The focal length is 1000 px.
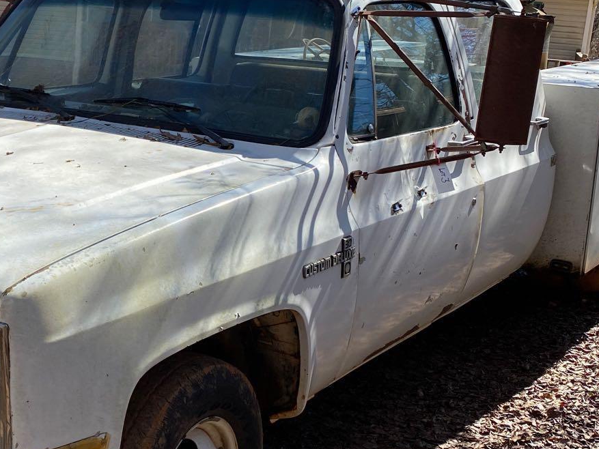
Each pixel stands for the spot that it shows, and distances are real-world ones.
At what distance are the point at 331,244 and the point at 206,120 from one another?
2.37 feet

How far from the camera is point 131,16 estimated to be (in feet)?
13.9

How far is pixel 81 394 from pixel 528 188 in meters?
3.48

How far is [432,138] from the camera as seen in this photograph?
14.8 feet

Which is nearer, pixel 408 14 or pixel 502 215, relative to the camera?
pixel 408 14

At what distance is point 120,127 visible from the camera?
392cm

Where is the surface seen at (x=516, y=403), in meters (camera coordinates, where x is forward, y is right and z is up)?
(5.46, 1.13, -0.95)

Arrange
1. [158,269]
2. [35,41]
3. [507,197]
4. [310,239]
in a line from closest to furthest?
[158,269] < [310,239] < [35,41] < [507,197]

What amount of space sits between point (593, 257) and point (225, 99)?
3.04m

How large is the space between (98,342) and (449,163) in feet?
7.92

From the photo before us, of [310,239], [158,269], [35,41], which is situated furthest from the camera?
[35,41]

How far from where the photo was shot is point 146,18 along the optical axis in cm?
422

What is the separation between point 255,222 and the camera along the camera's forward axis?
325 centimetres

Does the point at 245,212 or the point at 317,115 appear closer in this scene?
the point at 245,212

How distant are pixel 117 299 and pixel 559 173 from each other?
3.83 metres

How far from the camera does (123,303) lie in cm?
269

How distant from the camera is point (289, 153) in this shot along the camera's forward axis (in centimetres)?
369

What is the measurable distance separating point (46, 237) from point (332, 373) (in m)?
1.57

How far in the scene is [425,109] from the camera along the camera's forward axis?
4503 mm

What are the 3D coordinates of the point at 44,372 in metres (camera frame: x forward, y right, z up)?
(2.47, -0.65, -0.38)

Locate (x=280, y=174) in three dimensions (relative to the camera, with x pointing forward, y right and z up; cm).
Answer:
(349, -7, 17)

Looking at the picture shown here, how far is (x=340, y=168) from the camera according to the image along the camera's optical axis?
3.79 metres

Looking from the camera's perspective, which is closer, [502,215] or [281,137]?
[281,137]
